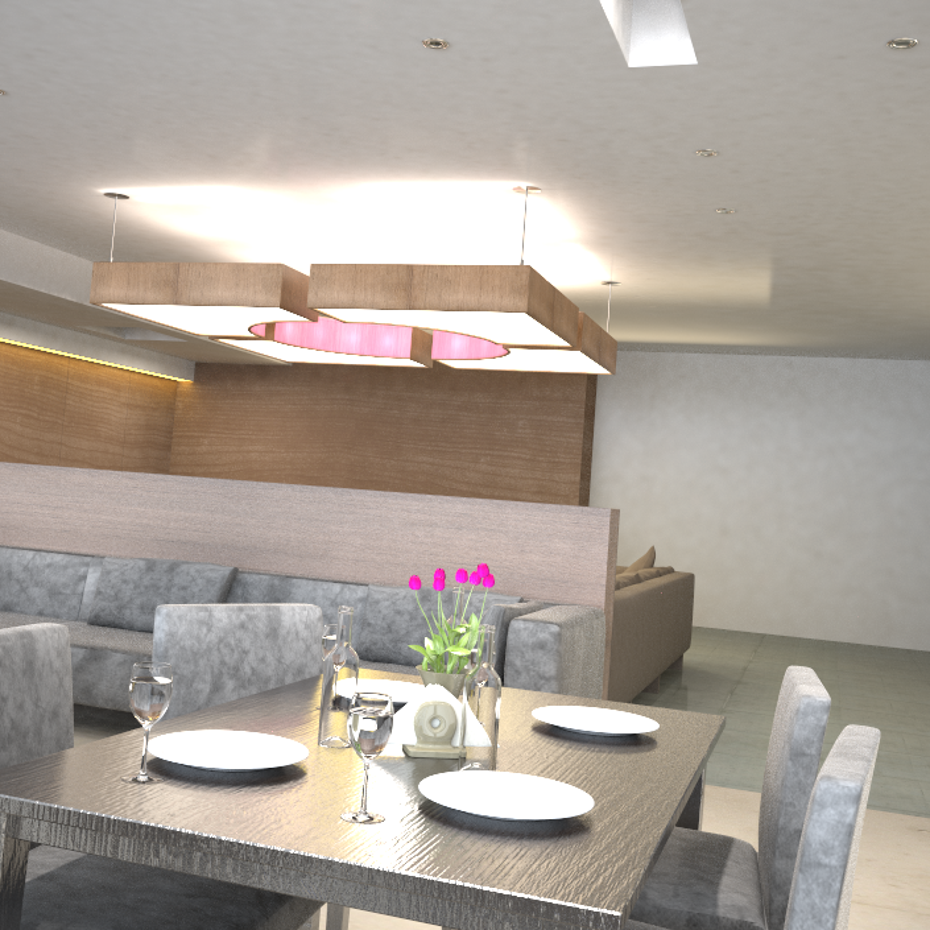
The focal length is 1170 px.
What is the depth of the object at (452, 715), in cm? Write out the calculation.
Endpoints: (388, 743), (495, 745)
Physical size ≈ 15.6 cm
Size in pixels = √((495 - 388)² + (745 - 743)²) = 107 px
Depth = focal length × physical size / size in pixels = 1170 × 15.6 / 107 = 170.6 cm
